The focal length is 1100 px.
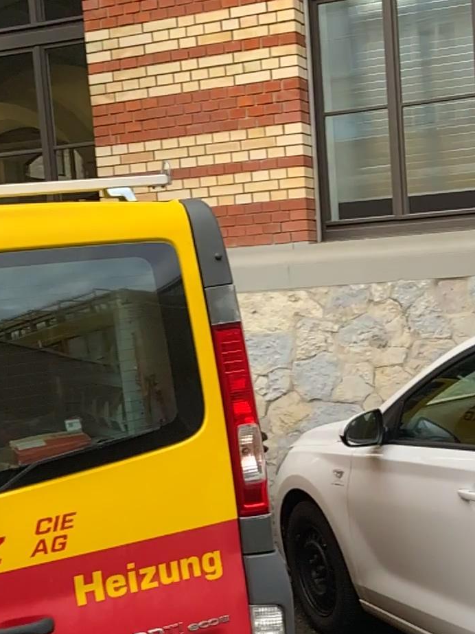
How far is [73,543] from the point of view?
2.88 metres

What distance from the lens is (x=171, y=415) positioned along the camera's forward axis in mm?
2990

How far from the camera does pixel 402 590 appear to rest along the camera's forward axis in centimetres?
411

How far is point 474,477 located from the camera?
11.7 feet

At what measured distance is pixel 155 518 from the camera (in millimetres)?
2959

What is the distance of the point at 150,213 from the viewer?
306 centimetres

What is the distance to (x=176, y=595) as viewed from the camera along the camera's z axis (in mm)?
2977

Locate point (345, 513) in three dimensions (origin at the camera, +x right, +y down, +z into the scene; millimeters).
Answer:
(436, 788, 4362)

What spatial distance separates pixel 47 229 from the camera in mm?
2933

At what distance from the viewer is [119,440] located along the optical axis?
2919 millimetres
